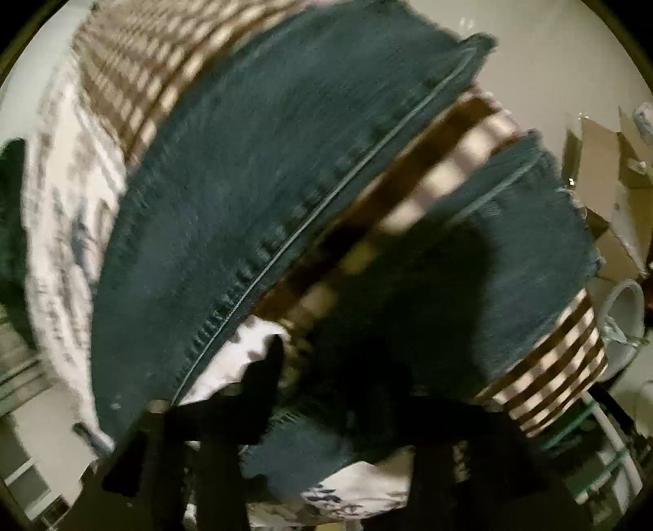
Checking: how far is the point at (541, 233) from my camera right now? Round it.
=> 9 cm
